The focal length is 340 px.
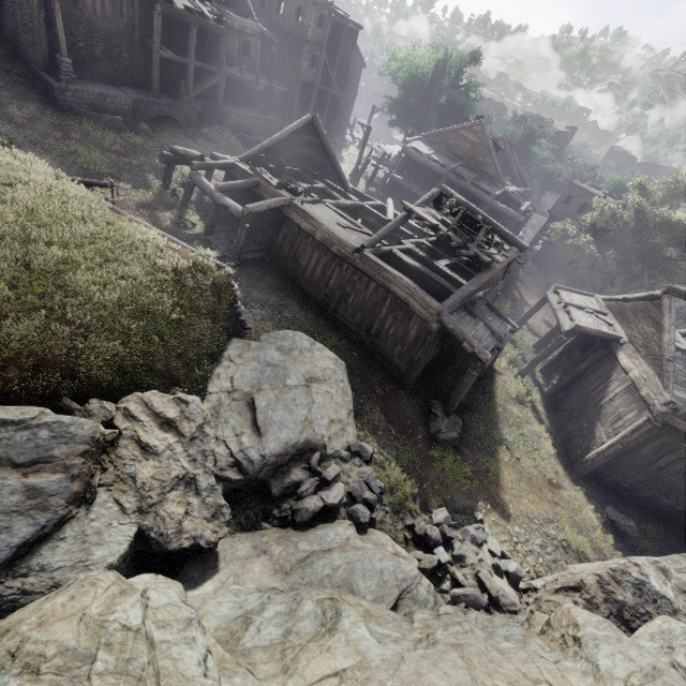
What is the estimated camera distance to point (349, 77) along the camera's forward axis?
3859 centimetres

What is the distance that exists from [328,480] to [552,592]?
6.63 m

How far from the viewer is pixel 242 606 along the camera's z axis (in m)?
6.34

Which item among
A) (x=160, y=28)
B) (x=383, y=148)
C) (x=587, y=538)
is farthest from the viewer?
(x=383, y=148)

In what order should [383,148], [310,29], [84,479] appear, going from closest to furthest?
[84,479]
[310,29]
[383,148]

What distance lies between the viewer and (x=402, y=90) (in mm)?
36844

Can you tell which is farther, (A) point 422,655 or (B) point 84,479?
(B) point 84,479

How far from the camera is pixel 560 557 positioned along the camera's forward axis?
38.6ft

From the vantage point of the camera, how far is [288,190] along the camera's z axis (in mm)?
17531

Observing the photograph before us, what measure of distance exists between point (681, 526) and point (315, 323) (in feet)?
62.2

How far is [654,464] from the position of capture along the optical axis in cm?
1414

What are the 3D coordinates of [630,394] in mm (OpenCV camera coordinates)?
(12225, 2208, 14570)

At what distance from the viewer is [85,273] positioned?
8125 millimetres

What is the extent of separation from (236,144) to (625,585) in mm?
31640

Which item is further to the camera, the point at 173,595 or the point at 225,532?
the point at 225,532

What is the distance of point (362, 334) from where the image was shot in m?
15.7

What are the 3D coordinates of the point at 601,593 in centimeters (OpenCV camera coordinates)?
(673, 651, 892)

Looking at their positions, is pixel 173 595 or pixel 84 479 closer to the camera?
pixel 173 595

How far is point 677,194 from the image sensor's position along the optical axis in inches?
971

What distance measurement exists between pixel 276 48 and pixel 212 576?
37.1 metres

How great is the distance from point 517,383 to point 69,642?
19266 millimetres

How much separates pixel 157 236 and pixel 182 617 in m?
9.66

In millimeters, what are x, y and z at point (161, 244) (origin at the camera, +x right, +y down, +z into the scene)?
(-5326, -2875, 10055)
